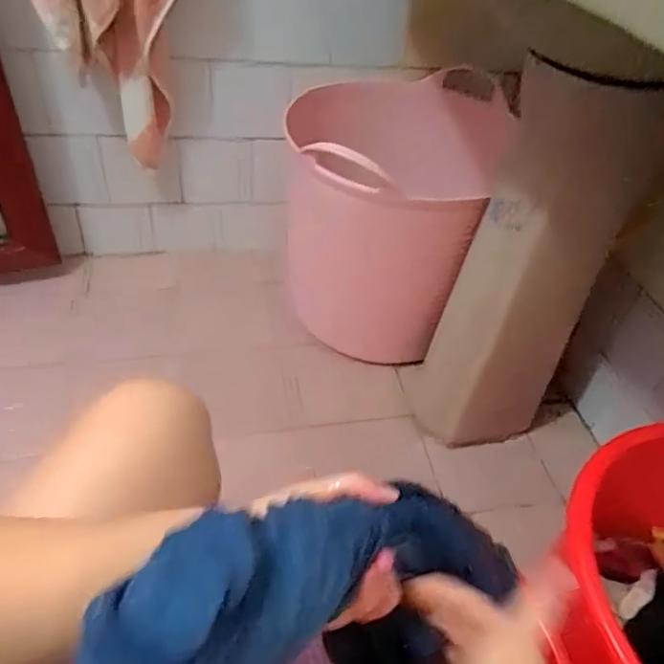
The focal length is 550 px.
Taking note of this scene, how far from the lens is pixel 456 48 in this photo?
112.9cm

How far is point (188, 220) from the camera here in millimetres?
1162

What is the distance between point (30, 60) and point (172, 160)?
276mm

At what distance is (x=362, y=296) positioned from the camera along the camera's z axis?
3.672ft

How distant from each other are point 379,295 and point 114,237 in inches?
22.42

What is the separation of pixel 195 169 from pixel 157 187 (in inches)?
3.41

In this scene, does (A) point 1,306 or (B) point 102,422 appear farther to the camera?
(A) point 1,306

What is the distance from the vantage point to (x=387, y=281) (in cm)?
109.3

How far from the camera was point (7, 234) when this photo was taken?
1.031 metres

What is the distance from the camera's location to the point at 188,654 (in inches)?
8.26

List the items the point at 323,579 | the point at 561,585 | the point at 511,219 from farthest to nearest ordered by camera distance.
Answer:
the point at 511,219 → the point at 561,585 → the point at 323,579

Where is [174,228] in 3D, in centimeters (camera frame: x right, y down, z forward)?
(-33.6, -22.2, 116.7)

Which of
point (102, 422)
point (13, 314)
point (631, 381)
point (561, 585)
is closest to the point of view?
point (561, 585)

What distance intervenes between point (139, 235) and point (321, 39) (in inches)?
21.88

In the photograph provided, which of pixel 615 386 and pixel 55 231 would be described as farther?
pixel 55 231

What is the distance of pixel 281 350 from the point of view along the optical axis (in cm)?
110.8

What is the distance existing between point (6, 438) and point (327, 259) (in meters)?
0.675

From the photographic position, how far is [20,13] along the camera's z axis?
2.621 ft

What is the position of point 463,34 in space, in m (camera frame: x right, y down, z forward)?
(0.263, -0.595, 1.094)

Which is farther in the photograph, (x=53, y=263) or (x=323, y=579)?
(x=53, y=263)

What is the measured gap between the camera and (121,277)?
44.92 inches

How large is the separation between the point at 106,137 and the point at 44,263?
0.287 metres

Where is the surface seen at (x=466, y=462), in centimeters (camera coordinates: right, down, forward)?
(23.1, 22.4, 93.9)
